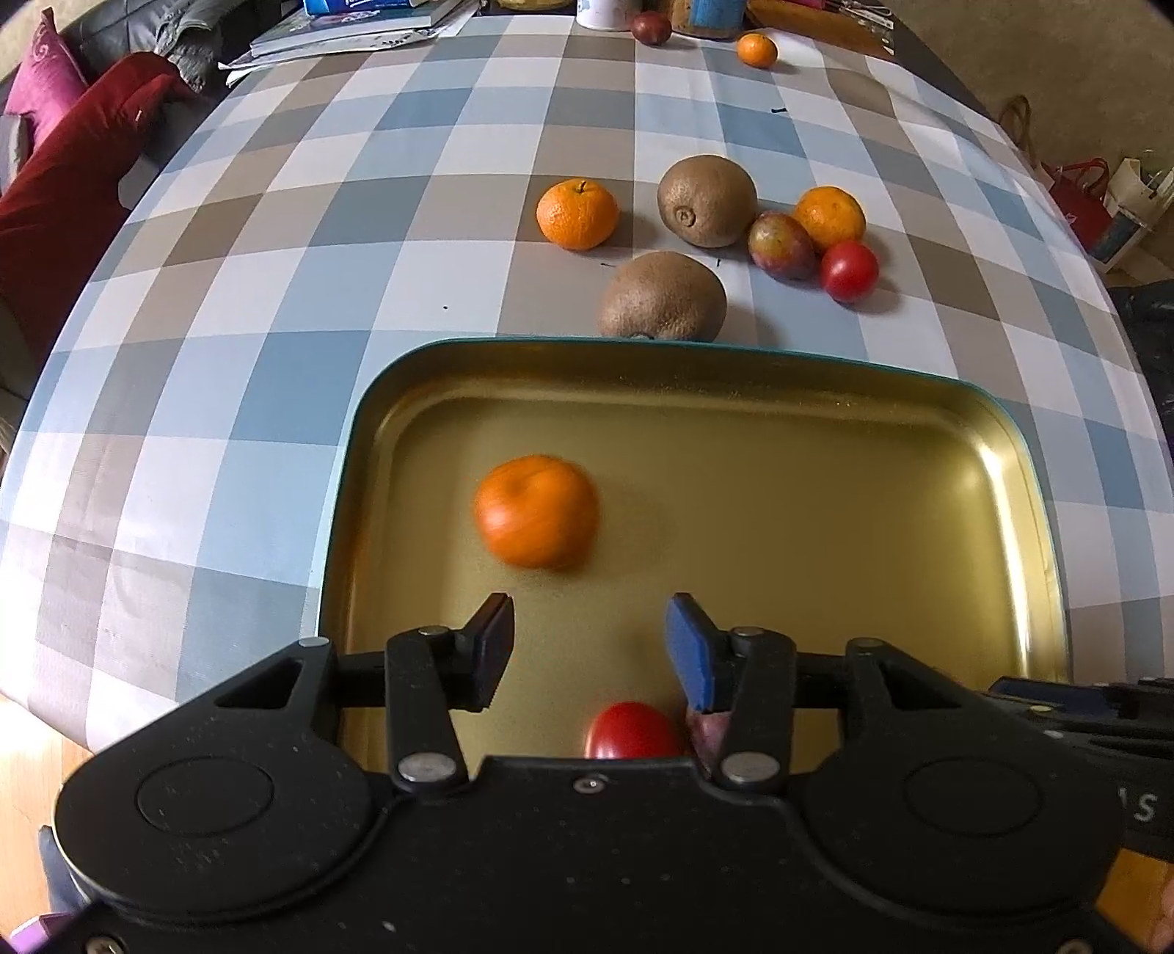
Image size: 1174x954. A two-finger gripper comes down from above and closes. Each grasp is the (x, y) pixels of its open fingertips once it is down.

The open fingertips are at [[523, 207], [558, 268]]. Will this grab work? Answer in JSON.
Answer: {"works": false, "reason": "slips"}

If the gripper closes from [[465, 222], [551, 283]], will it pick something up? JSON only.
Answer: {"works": false, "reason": "misses"}

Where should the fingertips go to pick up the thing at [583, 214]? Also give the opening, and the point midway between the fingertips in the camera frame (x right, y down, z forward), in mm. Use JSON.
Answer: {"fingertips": [[517, 227], [636, 231]], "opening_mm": 65, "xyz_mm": [-8, -136, 275]}

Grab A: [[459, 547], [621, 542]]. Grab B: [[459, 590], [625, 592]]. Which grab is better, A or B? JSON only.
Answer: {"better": "A", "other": "slips"}

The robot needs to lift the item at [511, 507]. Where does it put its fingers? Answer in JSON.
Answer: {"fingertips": [[456, 537], [623, 512]]}

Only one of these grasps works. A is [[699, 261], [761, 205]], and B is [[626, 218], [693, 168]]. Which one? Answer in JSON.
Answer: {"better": "A", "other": "slips"}

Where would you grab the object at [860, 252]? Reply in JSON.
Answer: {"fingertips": [[776, 205], [781, 290]]}

